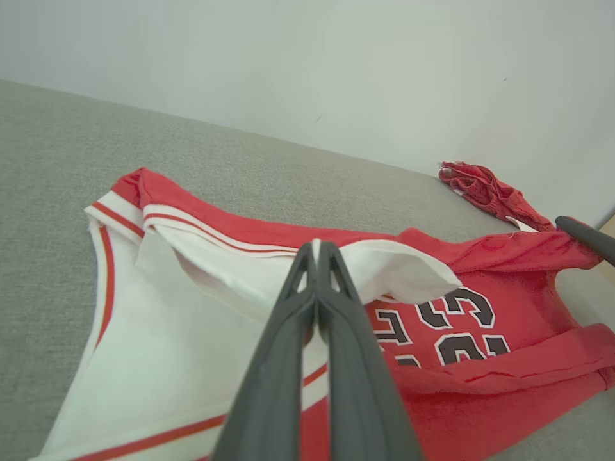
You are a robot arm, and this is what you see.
point [18, 43] depth (from camera) - 39.3 centimetres.
depth to point [162, 398] - 13.1 centimetres.
point [31, 32]–point [46, 130] distance - 29.0 centimetres.
d(point [516, 397], point [162, 398]) - 22.1 centimetres.
sensor-to-point [46, 130] distance - 23.9 centimetres.
point [31, 32] observed depth - 39.0 centimetres.
point [378, 47] depth beyond point [516, 397] - 33.3 centimetres.
